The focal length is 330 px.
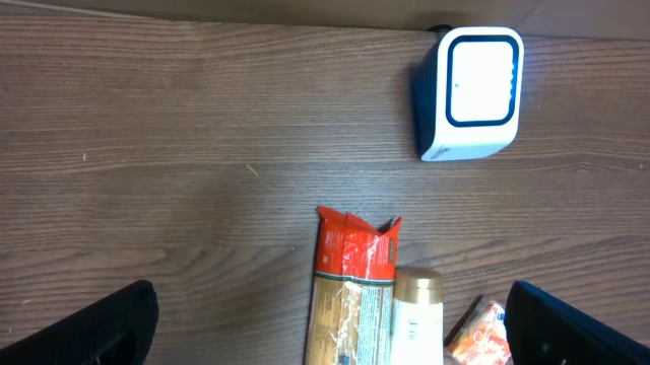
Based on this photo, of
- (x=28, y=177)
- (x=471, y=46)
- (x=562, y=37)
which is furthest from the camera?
(x=562, y=37)

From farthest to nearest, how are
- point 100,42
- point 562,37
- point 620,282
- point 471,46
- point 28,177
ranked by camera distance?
1. point 562,37
2. point 620,282
3. point 100,42
4. point 28,177
5. point 471,46

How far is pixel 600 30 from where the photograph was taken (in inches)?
16.22

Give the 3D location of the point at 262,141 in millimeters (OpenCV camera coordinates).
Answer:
(-70, -48, 365)

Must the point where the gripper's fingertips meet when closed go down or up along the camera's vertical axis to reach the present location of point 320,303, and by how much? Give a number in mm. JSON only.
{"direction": "down", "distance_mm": 84}

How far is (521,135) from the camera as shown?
0.401 metres

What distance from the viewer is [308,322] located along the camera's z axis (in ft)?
1.135

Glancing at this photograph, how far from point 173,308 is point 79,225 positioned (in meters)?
0.128

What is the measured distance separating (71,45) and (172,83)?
0.378ft

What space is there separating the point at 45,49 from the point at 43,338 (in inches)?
16.55

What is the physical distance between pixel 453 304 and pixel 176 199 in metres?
0.323

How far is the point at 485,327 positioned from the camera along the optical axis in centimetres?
33.5

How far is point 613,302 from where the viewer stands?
38.6 cm

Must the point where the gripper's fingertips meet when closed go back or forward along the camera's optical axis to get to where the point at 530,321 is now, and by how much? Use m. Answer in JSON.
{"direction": "back", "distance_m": 0.018}

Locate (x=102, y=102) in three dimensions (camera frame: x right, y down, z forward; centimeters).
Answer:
(-24.1, -8.8, 35.2)

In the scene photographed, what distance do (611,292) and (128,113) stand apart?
0.591 m

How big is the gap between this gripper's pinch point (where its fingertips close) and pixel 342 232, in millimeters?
236

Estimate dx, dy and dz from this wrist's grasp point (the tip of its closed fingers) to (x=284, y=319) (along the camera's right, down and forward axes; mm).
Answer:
(-42, 108, 249)

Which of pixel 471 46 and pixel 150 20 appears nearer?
pixel 471 46

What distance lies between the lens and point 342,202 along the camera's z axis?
366 millimetres

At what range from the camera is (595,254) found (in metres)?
0.391

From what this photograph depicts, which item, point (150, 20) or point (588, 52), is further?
point (588, 52)

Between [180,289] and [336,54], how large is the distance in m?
0.312

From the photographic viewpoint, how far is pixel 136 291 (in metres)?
0.086

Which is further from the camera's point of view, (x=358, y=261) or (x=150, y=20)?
(x=150, y=20)

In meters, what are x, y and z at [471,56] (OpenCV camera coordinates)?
(0.139, -0.122, 0.312)

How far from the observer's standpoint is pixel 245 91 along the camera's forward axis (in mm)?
370
